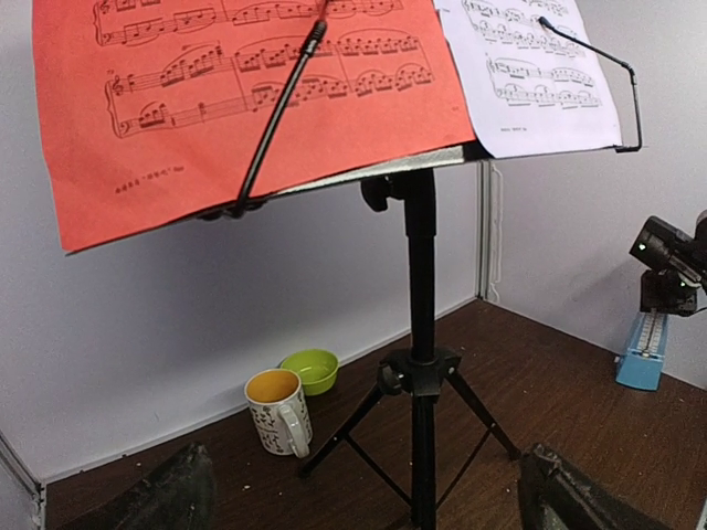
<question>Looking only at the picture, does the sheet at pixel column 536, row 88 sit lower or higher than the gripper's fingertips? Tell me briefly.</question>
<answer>In the picture, the sheet at pixel column 536, row 88 appears higher than the gripper's fingertips.</answer>
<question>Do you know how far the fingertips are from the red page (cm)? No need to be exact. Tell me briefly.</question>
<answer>15 centimetres.</answer>
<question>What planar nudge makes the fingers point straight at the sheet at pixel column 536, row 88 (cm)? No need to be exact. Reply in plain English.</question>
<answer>Needs 11 centimetres to the right and 11 centimetres up to point at the sheet at pixel column 536, row 88.</answer>
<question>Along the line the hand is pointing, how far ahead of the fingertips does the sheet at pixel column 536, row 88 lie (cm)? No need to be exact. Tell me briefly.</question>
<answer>Approx. 18 centimetres.</answer>
